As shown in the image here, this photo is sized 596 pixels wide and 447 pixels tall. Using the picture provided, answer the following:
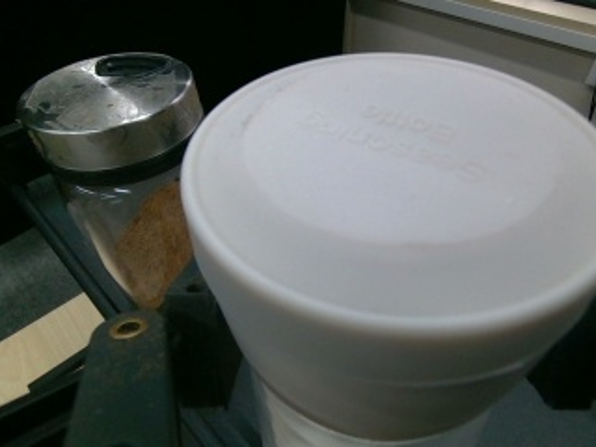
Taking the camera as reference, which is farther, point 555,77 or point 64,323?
point 555,77

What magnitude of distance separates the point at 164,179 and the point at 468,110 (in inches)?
4.37

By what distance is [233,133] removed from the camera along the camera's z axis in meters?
0.07

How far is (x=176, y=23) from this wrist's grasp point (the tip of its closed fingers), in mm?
1252

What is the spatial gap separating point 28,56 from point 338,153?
1267 mm

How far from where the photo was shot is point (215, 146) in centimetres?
6.5

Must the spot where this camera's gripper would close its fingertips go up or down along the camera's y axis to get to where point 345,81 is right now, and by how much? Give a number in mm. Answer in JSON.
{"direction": "up", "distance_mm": 33}

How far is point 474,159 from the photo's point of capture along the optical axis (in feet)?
0.20

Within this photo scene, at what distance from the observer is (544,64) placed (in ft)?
4.19

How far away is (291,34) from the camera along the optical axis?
1399 mm

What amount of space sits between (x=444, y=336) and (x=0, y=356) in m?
0.64

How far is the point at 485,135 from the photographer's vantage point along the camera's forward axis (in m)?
0.06

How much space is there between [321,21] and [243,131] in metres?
1.55

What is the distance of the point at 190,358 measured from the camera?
3.03 inches

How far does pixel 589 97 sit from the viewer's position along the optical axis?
1.23 meters

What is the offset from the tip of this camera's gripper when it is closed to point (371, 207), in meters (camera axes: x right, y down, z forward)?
(-0.009, -0.009, -0.057)

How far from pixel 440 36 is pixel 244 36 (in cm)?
74.0

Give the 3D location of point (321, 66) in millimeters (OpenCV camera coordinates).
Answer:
(5, -31, 79)

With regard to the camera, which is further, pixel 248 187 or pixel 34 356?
pixel 34 356

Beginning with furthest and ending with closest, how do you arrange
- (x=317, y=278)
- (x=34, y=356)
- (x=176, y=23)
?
(x=176, y=23)
(x=34, y=356)
(x=317, y=278)

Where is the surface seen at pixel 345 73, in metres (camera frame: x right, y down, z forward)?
(0.009, -0.029, 0.077)

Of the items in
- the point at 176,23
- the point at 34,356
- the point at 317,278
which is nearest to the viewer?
the point at 317,278

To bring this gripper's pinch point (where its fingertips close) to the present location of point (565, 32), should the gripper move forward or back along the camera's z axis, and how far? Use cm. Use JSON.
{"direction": "forward", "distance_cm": 104.9}

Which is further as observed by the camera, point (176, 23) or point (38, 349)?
point (176, 23)

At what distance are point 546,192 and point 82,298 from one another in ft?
2.09

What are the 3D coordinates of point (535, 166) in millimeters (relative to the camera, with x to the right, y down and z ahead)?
(36, -9, 58)

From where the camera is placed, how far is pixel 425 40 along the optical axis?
154.6cm
